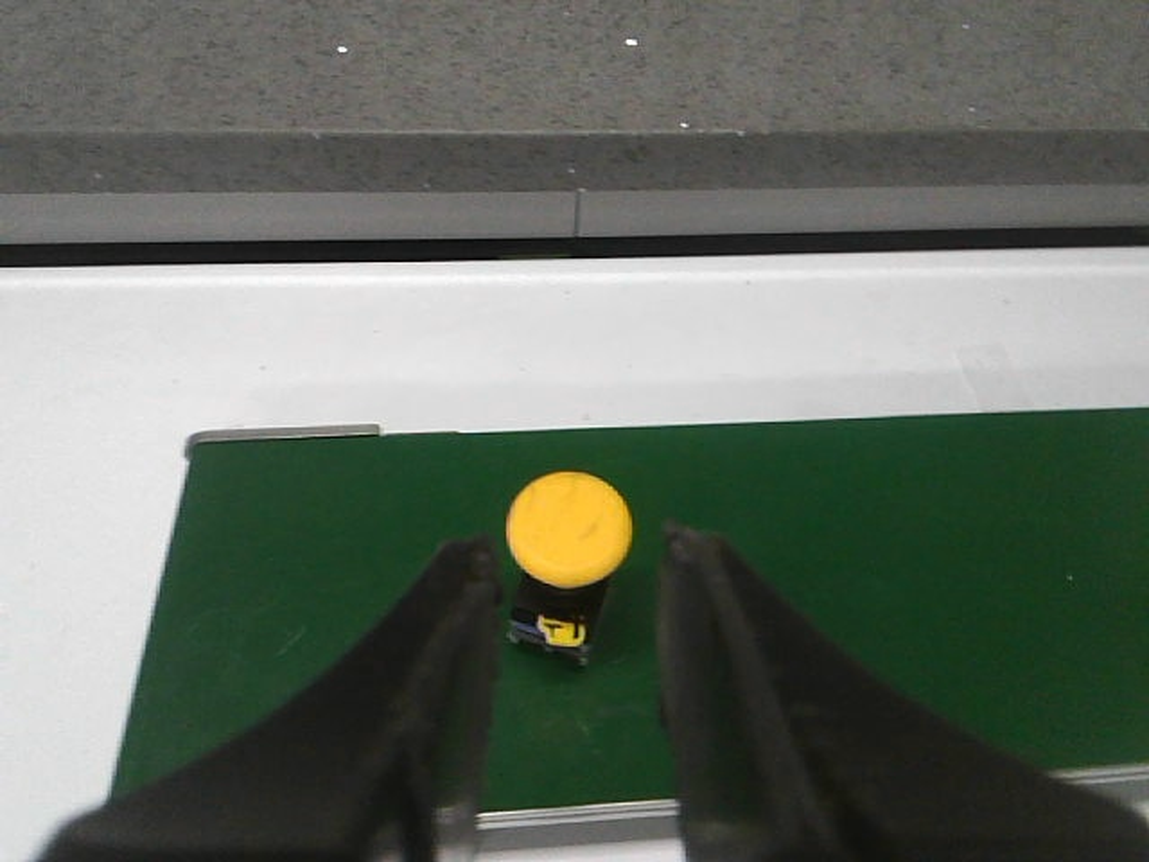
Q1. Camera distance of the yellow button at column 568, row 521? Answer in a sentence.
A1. Looking through the camera, the yellow button at column 568, row 521 is about 11.1 inches away.

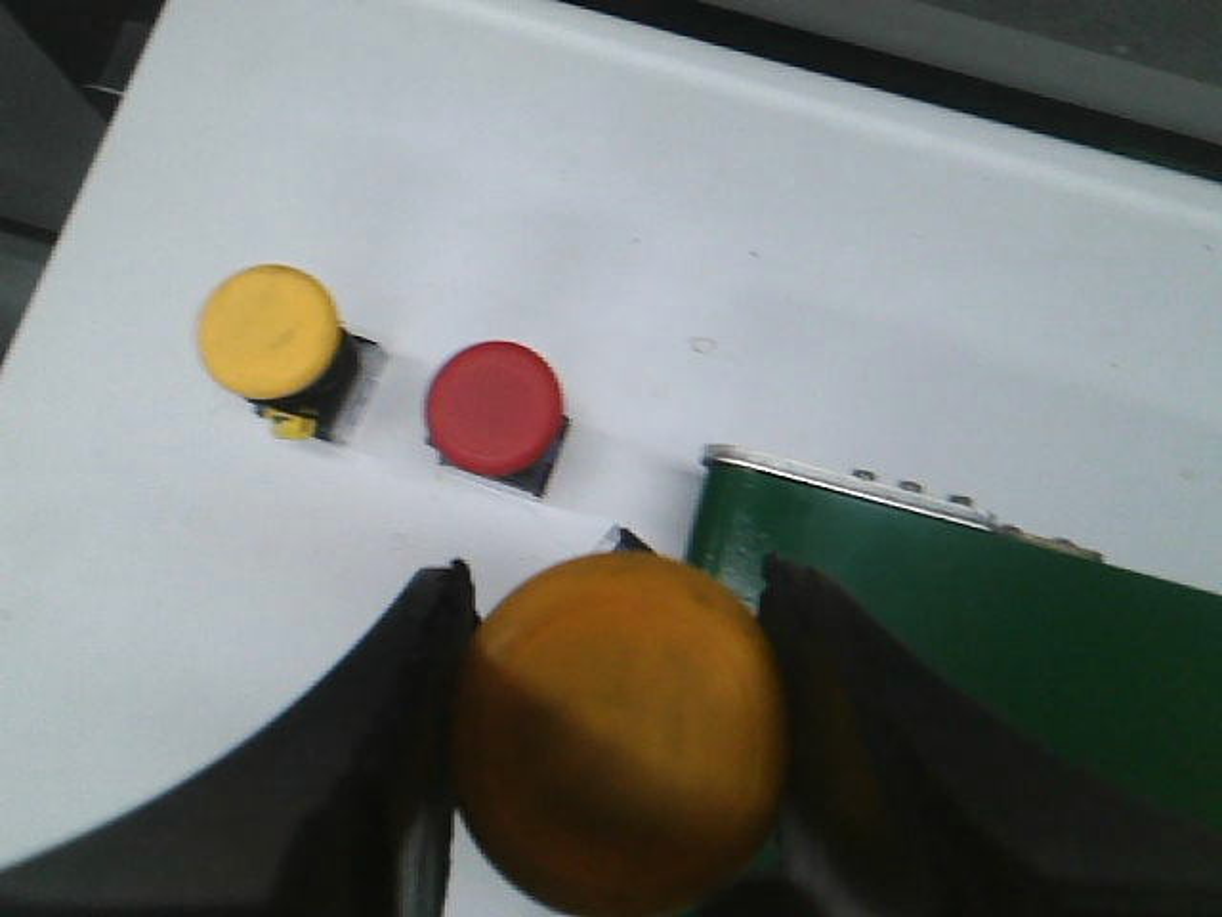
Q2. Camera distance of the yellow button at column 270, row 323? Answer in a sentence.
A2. Looking through the camera, the yellow button at column 270, row 323 is about 10.2 inches away.

